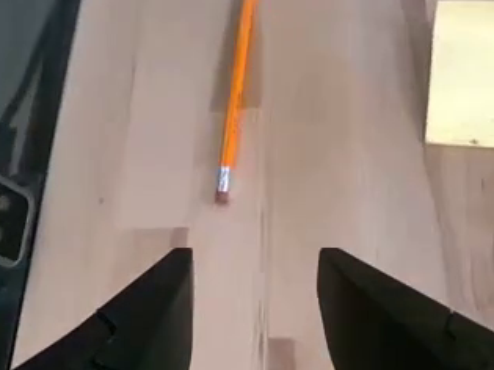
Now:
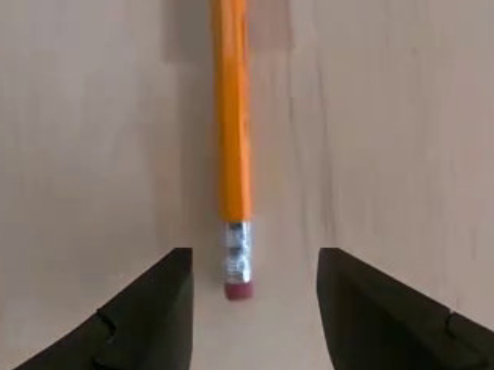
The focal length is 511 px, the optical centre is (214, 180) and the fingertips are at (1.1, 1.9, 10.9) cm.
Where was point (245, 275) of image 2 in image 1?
[225, 188]
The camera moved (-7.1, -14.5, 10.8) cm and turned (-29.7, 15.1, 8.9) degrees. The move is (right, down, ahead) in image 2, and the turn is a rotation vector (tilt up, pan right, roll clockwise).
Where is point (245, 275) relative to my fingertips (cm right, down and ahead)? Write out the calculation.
Same point in image 1: (225, 188)
Lens distortion: small
With the camera's turn undone = (225, 188) rotated by (29.7, -15.1, -8.9) degrees = (54, -96)
Shift in y = -96 - 275 = -371 px
Pixels from centre = -96 - 180 = -276 px
Depth = (focal length * move down - pixels from centre * move ahead) / shift = (511 * (-14.5) - (-276) * 10.8) / (-371) = (-7409.5 - (-2980.8)) / (-371) = -4428.7 / (-371) = 11.9 cm
Right of the camera = (x - centre x) * depth / focal length = (245 - 214) * 11.9 / 511 = 0.7 cm
Down from the camera = (y - centre y) * depth / focal length = (275 - 180) * 11.9 / 511 = 2.2 cm
From the fingertips = (right, down, depth) - fingertips = (0.7, 2.2, 11.9) - (1.1, 1.9, 10.9) = (-0.4, 0.3, 1.0) cm
Between the fingers? maybe
